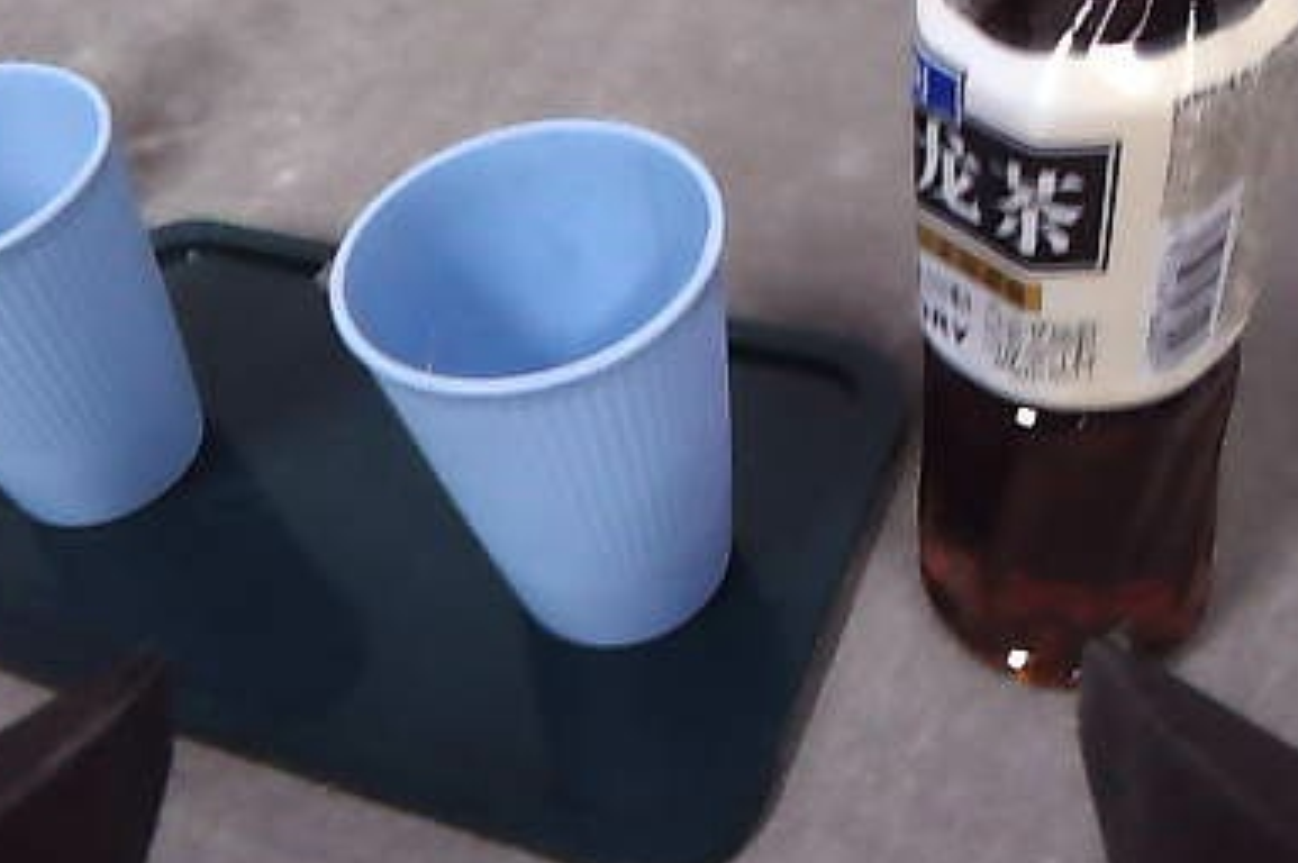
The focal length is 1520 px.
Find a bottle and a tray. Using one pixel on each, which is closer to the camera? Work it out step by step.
Bottle: at (1110, 35), depth ~ 22.3 cm
Tray: at (345, 642), depth ~ 37.9 cm
Compare the depths: 22.3 < 37.9
Closer to the camera: bottle
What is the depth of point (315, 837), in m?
0.35
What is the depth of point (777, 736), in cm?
34.0
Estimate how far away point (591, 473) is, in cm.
30.9
